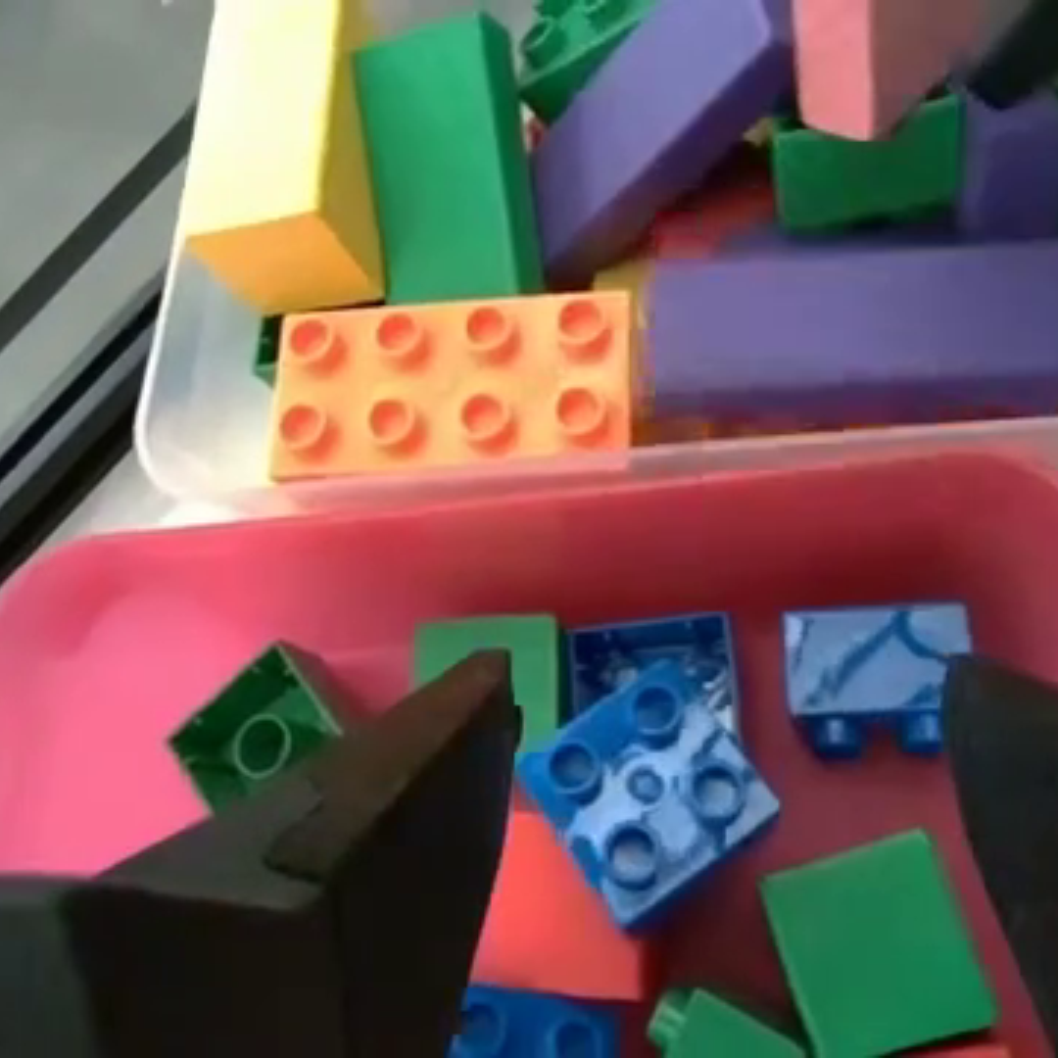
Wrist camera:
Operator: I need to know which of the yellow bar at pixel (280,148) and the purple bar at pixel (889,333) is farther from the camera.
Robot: yellow bar
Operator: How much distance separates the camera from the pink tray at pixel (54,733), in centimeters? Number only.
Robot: 17.6
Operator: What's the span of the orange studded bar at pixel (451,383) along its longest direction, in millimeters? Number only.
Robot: 64
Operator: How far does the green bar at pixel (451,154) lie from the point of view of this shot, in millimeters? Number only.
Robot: 189
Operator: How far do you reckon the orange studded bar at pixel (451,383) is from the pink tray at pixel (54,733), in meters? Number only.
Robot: 0.100
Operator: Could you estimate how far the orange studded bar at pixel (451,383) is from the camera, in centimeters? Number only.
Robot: 16.4
